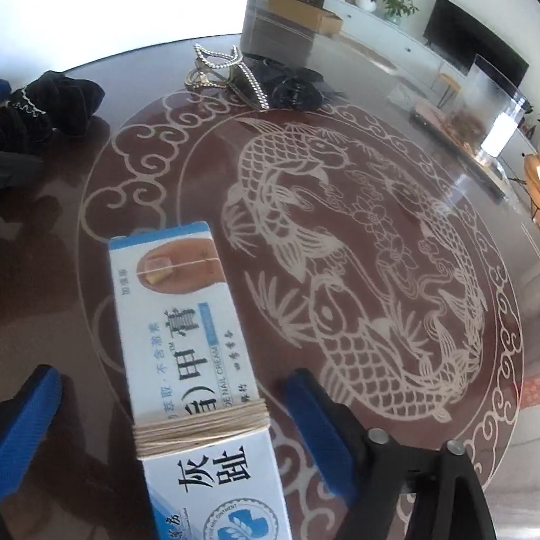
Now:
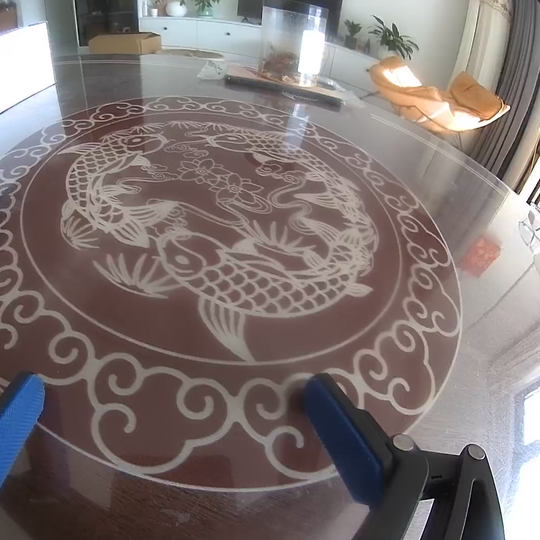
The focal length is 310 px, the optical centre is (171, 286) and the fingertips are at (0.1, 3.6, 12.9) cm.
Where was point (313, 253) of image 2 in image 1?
[428, 360]
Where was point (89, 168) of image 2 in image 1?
[267, 155]
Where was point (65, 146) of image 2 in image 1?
[245, 114]
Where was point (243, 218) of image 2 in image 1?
[391, 294]
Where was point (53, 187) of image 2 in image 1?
[224, 158]
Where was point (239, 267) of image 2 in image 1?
[369, 346]
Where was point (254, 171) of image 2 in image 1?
[416, 243]
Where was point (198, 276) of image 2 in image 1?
[334, 338]
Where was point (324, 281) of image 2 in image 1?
[423, 394]
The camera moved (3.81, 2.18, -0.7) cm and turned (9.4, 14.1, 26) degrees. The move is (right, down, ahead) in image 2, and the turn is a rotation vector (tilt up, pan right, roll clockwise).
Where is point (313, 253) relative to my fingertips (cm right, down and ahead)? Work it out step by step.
Same point in image 1: (428, 360)
Lens distortion: too large to triangulate
Depth by eye ≈ 15.6 cm
Right of the camera ≈ 7.7 cm
Down from the camera ≈ -1.8 cm
From the fingertips = (right, down, depth) - fingertips = (7.7, -1.8, 15.6) - (0.1, 3.6, 12.9) = (7.6, -5.4, 2.7) cm
If I closed now, would that point be between the fingertips? no
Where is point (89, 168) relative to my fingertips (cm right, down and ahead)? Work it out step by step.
Same point in image 1: (267, 155)
Lens distortion: too large to triangulate
Depth by eye ≈ 20.4 cm
Right of the camera ≈ -5.8 cm
Down from the camera ≈ -8.4 cm
From the fingertips = (right, down, depth) - fingertips = (-5.8, -8.4, 20.4) - (0.1, 3.6, 12.9) = (-5.9, -12.0, 7.5) cm
If I closed now, would that point be between the fingertips? no
